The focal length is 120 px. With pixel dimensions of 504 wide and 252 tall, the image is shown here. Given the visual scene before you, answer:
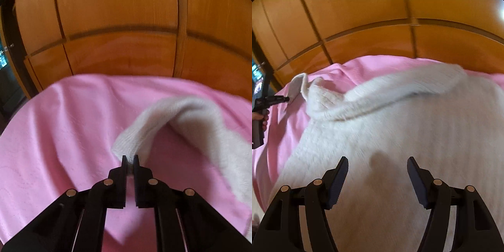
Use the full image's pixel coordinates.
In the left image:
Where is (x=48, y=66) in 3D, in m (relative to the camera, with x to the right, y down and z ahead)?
(-0.329, -0.257, 0.378)

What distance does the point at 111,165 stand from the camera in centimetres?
14.1

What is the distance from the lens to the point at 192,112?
0.14 meters

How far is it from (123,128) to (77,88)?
0.498 ft

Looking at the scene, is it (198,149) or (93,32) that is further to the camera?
(93,32)

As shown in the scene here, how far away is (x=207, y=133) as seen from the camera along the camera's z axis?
13.4 cm

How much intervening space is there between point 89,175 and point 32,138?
0.14m

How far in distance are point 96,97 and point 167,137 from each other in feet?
0.48

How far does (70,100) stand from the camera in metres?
0.22

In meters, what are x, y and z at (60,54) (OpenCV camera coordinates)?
(-0.233, -0.256, 0.321)

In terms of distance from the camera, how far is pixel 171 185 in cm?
12.2

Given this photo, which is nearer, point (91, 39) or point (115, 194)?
point (115, 194)

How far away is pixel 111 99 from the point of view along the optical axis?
208mm

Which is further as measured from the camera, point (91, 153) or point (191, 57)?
point (191, 57)

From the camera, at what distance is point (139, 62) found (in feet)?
0.93

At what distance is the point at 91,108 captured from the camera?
20.2 cm

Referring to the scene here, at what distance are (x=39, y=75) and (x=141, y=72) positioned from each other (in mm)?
499
